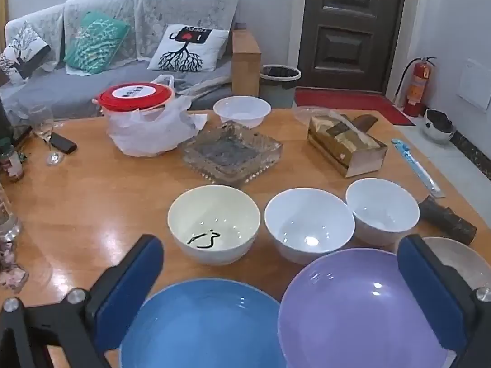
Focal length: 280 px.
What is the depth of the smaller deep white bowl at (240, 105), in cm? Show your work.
Actual span ≈ 13.7 cm
Opposite edges: (215, 104), (266, 115)
Span in the image = √((266 − 215)² + (115 − 104)²) = 52 px
Depth = focal length × actual span ÷ span in the image = 280 × 13.7 ÷ 52 = 73.8 cm
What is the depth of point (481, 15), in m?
1.309
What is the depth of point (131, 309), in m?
0.074
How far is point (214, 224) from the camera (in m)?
0.390
